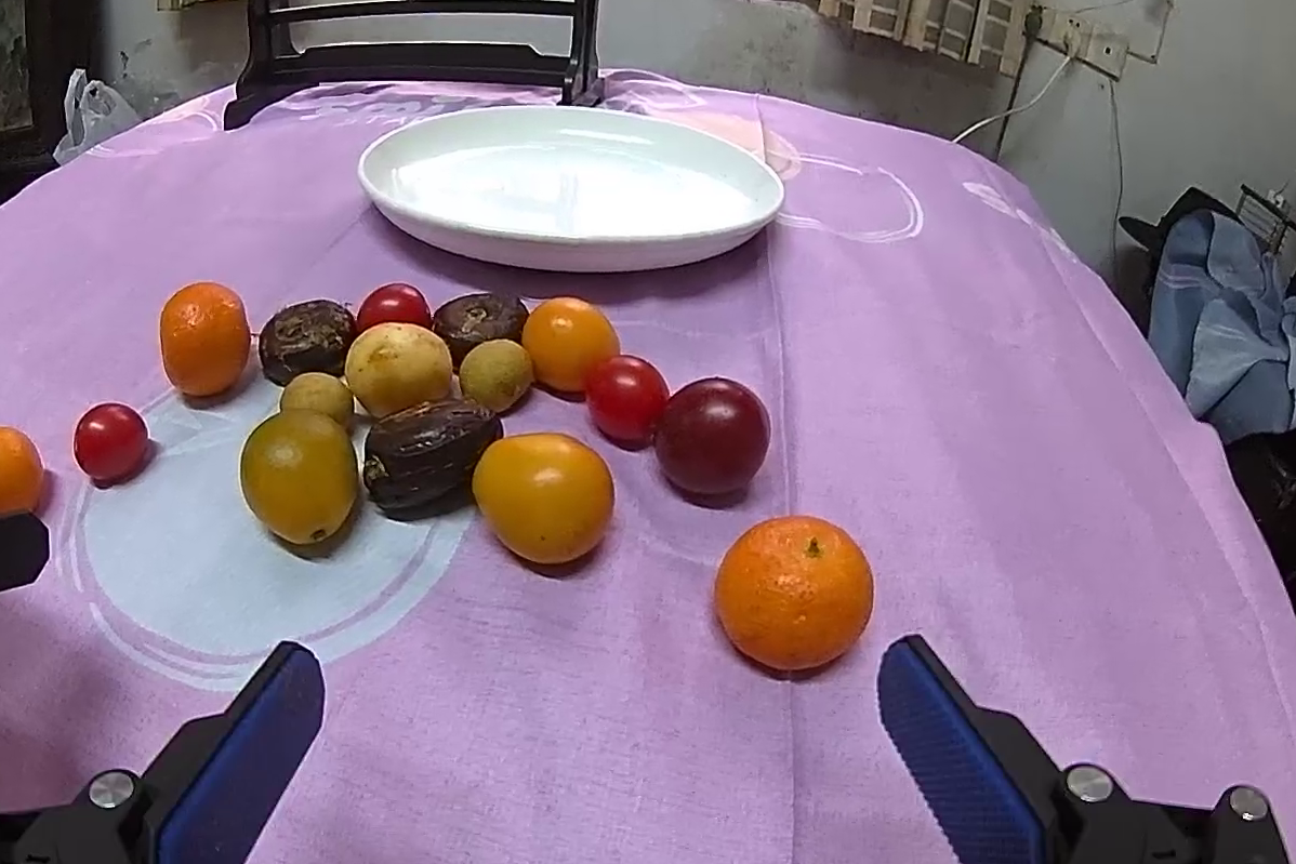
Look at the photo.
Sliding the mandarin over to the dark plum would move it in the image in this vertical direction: up.
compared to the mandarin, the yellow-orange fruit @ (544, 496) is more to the left in this shot.
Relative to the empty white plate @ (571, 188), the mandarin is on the right in the image.
